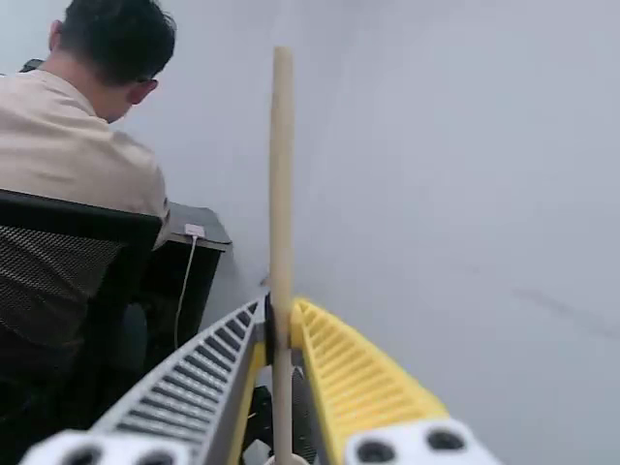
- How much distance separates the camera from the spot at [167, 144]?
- 1.571 m.
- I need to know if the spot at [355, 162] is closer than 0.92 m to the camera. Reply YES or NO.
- NO.
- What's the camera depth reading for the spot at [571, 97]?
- 0.736 m.
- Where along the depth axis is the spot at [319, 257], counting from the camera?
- 1.382 m.
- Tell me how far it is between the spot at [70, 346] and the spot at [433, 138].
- 0.826 m.
